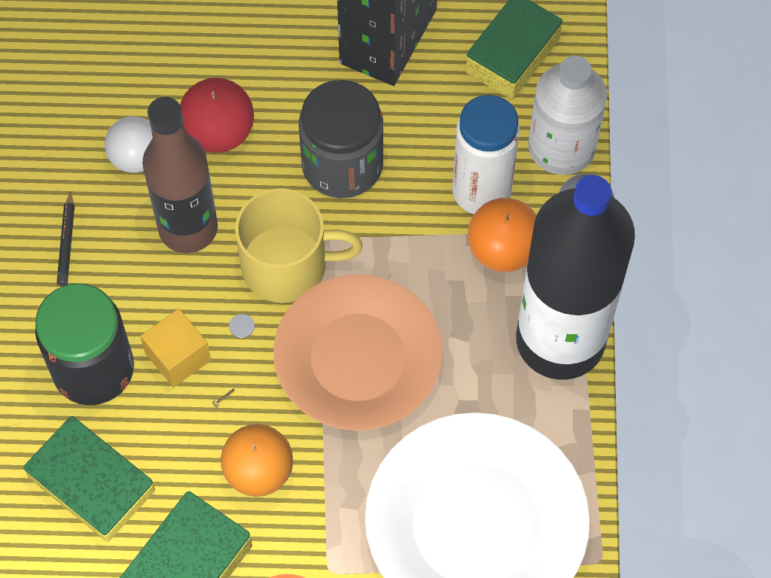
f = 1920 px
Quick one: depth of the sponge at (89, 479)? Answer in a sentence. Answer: From the lens, the sponge at (89, 479) is about 1.79m away.
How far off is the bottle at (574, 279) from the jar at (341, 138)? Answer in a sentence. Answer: From the jar at (341, 138) to the bottle at (574, 279) it is 0.31m.
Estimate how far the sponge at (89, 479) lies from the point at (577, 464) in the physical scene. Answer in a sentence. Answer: The point at (577, 464) and the sponge at (89, 479) sit about 0.46m from each other.
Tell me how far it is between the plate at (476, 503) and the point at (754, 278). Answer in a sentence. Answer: The straight-line distance between the plate at (476, 503) and the point at (754, 278) is 0.96m.
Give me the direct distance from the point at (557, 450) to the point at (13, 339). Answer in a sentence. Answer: Measured in 3D, the distance from the point at (557, 450) to the point at (13, 339) is 0.54m.
